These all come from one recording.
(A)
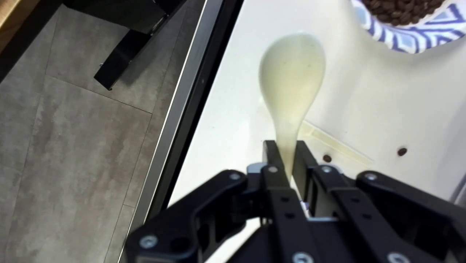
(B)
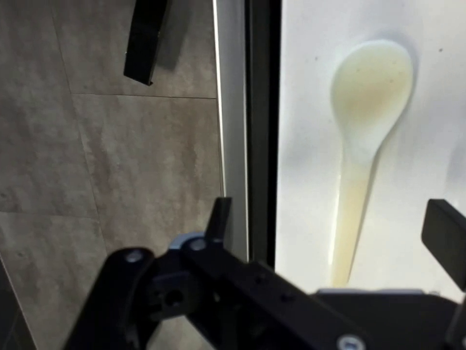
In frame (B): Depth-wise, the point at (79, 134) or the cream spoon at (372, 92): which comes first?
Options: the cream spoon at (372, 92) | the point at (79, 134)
the cream spoon at (372, 92)

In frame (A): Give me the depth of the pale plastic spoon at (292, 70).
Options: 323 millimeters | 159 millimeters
159 millimeters

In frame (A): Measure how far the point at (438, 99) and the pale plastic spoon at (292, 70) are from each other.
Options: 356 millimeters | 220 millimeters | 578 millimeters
220 millimeters

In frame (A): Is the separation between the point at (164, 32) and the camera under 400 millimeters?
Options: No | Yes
No

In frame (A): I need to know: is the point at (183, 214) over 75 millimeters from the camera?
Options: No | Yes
Yes

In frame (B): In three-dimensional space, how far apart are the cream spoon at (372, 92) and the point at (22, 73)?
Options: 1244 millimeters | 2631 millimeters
1244 millimeters

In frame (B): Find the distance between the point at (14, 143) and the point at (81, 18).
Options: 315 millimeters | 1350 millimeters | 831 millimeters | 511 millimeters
511 millimeters

